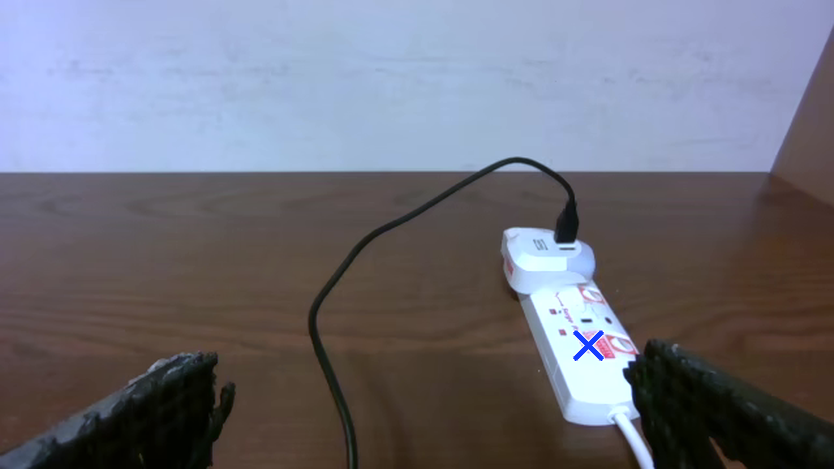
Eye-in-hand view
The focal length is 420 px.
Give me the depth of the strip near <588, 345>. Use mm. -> About 296 mm.
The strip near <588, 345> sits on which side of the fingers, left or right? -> Right.
